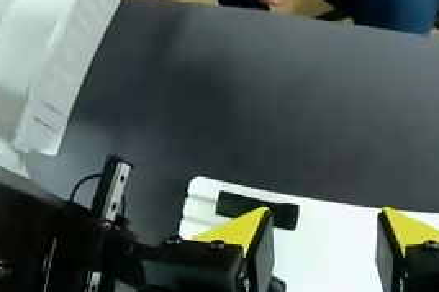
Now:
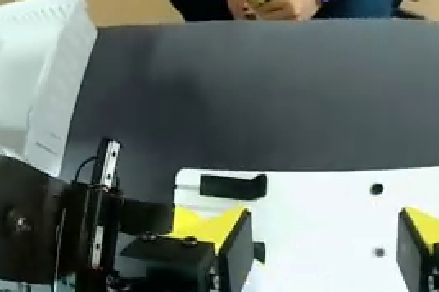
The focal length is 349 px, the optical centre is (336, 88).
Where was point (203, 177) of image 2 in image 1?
[221, 194]
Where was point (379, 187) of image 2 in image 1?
hidden
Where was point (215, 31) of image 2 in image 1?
[249, 21]
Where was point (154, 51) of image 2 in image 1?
[179, 33]
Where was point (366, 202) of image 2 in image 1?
hidden
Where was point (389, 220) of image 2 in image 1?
hidden
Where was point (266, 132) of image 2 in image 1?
[295, 147]
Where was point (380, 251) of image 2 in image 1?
out of view
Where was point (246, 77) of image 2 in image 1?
[280, 81]
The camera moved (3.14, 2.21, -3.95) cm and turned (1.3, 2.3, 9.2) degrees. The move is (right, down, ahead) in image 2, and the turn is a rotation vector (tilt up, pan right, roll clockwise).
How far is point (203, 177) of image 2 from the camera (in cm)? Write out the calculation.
Same point in image 1: (221, 194)
Lens distortion: too large to triangulate
Estimated depth ≈ 29.5 cm
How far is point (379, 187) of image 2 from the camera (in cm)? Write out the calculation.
Same point in image 1: hidden, so can't triangulate
Estimated depth ≈ 31.5 cm
